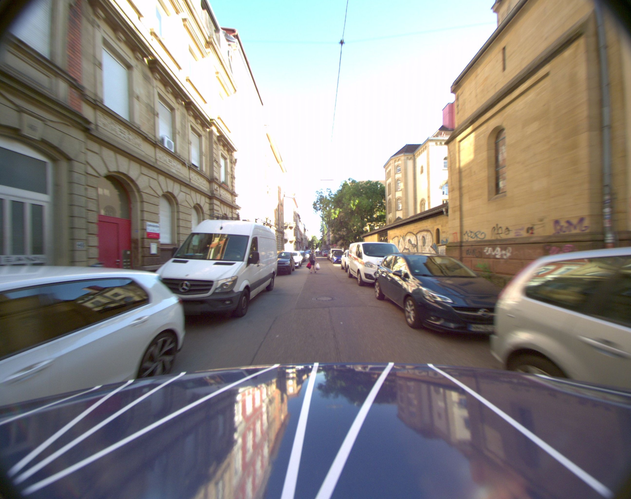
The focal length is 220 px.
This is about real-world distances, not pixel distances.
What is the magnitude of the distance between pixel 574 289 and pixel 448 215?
10.6 meters

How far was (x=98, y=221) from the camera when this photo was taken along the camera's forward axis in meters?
6.28

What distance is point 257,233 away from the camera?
703cm

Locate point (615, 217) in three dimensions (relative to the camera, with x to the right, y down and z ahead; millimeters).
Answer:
(6597, -767, 4898)

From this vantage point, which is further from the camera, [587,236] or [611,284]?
[587,236]

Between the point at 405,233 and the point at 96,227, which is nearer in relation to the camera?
the point at 96,227

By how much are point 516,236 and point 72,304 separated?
9.92 metres

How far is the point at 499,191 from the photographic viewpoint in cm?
793

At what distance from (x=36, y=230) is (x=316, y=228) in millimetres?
71850

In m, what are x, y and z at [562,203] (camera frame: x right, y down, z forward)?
(6.16, -1.21, 5.54)

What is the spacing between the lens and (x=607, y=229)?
4.95m

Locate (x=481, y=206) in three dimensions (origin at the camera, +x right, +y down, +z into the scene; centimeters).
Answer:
(630, -176, 848)

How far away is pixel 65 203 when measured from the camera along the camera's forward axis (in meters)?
5.18

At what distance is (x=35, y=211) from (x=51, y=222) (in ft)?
1.11

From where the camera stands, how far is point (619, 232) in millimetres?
4821

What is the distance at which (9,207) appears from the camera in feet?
14.3

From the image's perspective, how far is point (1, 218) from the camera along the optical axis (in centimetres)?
427

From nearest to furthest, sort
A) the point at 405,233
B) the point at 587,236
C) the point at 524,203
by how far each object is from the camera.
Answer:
the point at 587,236 < the point at 524,203 < the point at 405,233

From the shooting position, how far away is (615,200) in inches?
191

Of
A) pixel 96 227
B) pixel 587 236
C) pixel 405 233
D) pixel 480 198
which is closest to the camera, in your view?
pixel 587 236

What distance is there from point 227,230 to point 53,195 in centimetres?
373

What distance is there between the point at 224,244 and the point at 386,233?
1800cm

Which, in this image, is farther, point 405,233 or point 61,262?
point 405,233
